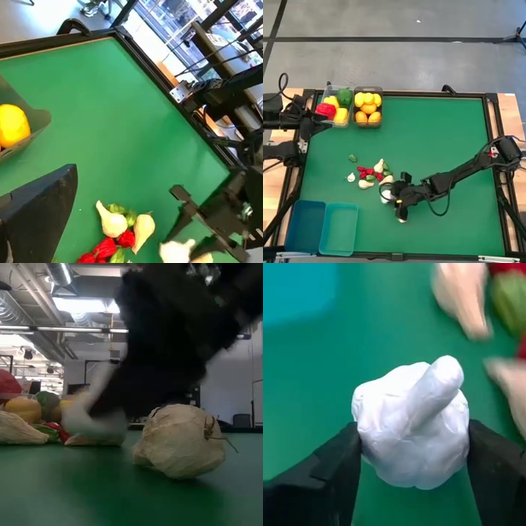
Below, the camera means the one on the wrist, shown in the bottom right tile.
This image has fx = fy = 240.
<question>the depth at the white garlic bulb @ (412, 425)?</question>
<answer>It's roughly 8.8 centimeters from the lens.</answer>
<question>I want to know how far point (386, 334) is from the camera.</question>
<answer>17.8 centimeters or so.</answer>
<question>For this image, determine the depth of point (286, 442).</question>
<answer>About 15.0 centimeters from the camera.</answer>
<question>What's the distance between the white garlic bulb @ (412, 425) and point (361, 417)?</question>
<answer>Roughly 2.3 centimeters.</answer>
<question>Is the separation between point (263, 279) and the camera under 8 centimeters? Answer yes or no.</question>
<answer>no</answer>
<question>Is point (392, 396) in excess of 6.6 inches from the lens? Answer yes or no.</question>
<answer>no</answer>
